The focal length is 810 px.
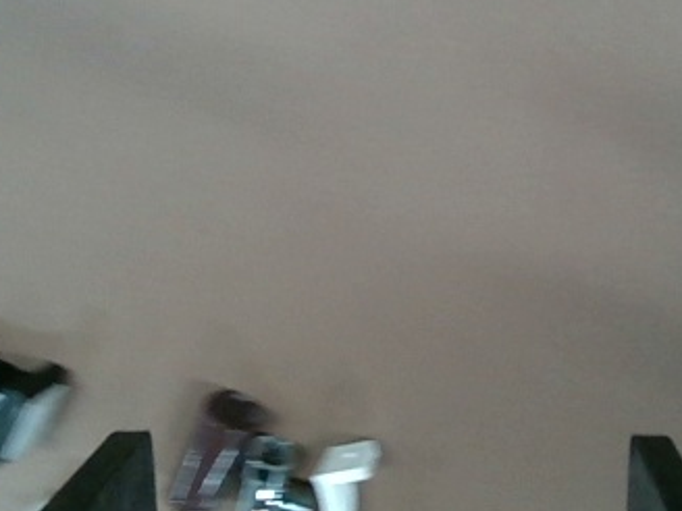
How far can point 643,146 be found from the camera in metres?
0.344

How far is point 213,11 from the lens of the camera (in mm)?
364

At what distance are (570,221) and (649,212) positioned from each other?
1.42 inches

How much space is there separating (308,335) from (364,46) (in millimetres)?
147

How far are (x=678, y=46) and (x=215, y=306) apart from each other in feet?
0.832

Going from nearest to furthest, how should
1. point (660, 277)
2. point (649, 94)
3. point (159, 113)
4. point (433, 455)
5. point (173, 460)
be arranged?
1. point (649, 94)
2. point (660, 277)
3. point (159, 113)
4. point (433, 455)
5. point (173, 460)

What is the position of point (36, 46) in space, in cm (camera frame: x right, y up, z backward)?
(-14.2, 9.9, -38.8)

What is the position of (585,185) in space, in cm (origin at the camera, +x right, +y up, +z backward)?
(11.1, 3.1, -35.6)

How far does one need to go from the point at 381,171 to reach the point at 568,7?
11.2cm

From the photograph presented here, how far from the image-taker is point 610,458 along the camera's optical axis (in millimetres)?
403

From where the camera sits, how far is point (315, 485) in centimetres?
44.1

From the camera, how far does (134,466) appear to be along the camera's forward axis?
0.498 ft

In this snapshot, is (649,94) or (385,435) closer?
(649,94)

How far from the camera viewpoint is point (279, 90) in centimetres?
37.1

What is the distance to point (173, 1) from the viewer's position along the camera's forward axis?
0.366m

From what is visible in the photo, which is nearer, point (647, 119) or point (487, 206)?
point (647, 119)

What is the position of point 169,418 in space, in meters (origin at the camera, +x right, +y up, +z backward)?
(-0.089, -0.085, -0.449)

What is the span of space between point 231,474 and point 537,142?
227 mm

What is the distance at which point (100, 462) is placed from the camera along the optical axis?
14.6 centimetres

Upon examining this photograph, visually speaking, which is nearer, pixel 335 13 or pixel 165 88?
pixel 335 13

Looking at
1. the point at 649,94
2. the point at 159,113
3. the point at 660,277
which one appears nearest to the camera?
the point at 649,94

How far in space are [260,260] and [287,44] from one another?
10.7 centimetres

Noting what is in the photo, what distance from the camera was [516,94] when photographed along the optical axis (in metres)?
0.348
